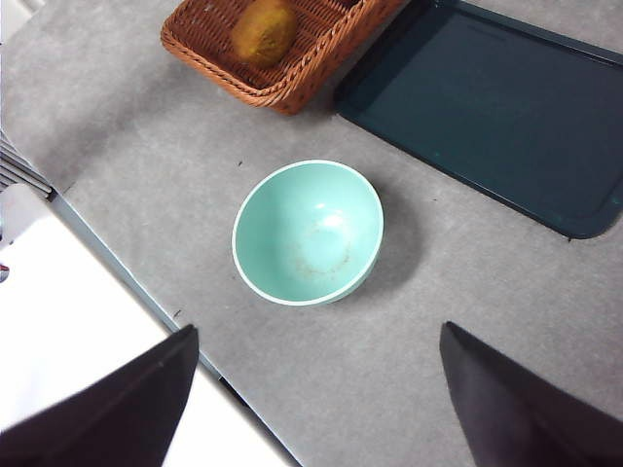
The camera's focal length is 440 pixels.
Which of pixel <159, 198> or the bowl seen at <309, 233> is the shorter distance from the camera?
The bowl seen at <309, 233>.
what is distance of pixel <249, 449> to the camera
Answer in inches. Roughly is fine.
13 inches.
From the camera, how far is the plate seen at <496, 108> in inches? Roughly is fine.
15 inches.
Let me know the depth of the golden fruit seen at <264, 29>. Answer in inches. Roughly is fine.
17 inches.
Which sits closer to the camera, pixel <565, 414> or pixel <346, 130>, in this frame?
Pixel <565, 414>.
